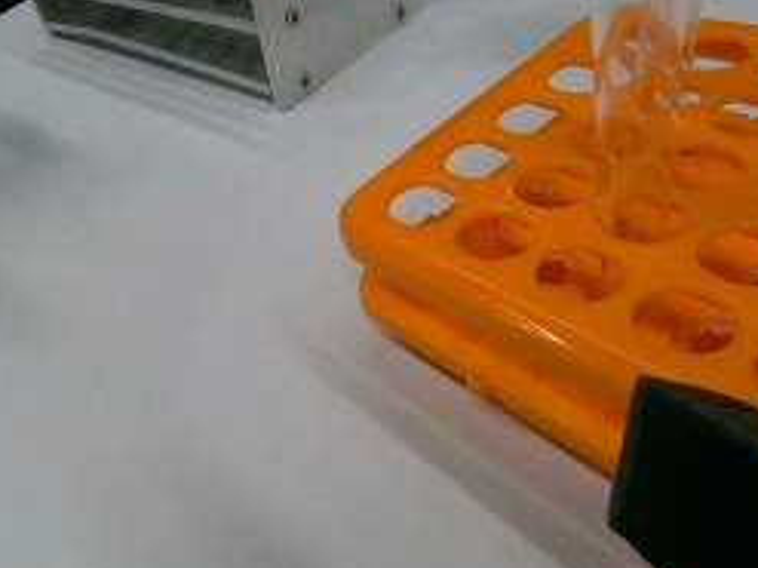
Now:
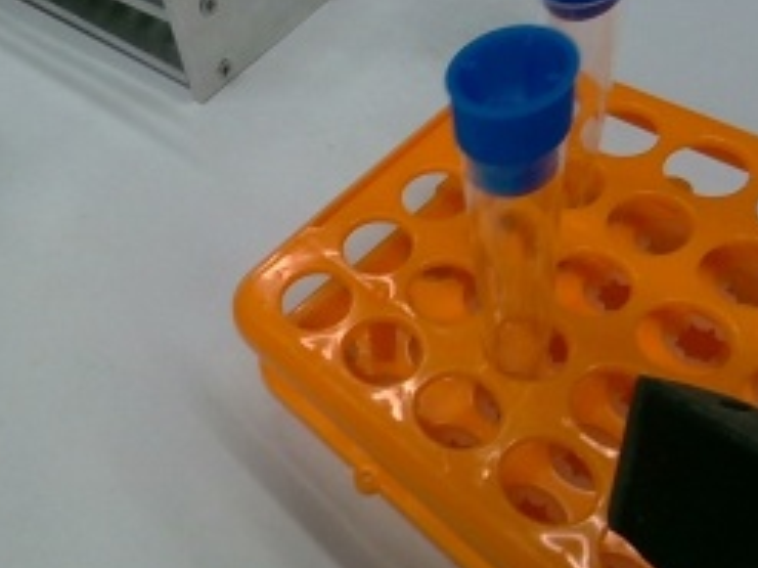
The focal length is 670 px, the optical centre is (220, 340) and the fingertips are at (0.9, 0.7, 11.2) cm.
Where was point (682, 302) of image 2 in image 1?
out of view
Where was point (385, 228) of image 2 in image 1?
[485, 148]
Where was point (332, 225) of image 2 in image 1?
[434, 147]
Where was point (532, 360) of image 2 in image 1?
[653, 222]
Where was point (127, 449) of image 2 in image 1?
[223, 391]
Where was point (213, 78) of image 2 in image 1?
[295, 88]
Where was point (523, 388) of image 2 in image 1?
[646, 249]
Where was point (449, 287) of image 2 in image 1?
[556, 183]
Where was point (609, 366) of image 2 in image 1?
[733, 226]
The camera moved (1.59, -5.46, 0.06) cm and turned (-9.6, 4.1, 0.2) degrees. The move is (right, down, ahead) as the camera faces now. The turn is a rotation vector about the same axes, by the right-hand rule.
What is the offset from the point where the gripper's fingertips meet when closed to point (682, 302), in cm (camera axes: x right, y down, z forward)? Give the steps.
Match in image 1: out of view, so can't triangulate
Depth ~ 14.6 cm
Right of the camera = (x - centre x) * depth / focal length = (682 - 220) * 14.6 / 670 = 10.1 cm
Down from the camera = (y - centre y) * depth / focal length = (302 - 340) * 14.6 / 670 = -0.8 cm
Offset = (right, down, depth) - fingertips = (10.1, -0.8, 14.6) - (0.9, 0.7, 11.2) = (9.2, -1.5, 3.4) cm
If I closed now, would that point be between the fingertips? no
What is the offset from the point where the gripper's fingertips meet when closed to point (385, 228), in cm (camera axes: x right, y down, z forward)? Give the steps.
Match in image 1: (485, 148)
Lens distortion: small
Corrected for the turn = (485, 148) rotated by (9.6, -4.1, -0.2) degrees = (445, 25)
Disparity in y = 25 - 228 = -203 px
Pixels from centre = 25 - 340 = -315 px
Depth = (focal length * move down - pixels from centre * move ahead) / disparity = (670 * (-5.46) - (-315) * 0.06) / (-203) = (-3658.2 - (-18.9)) / (-203) = -3639.3 / (-203) = 17.9 cm
Right of the camera = (x - centre x) * depth / focal length = (385 - 220) * 17.9 / 670 = 4.4 cm
Down from the camera = (y - centre y) * depth / focal length = (228 - 340) * 17.9 / 670 = -3.0 cm
Offset = (right, down, depth) - fingertips = (4.4, -3.0, 17.9) - (0.9, 0.7, 11.2) = (3.5, -3.7, 6.7) cm
If I closed now, would that point be between the fingertips? no
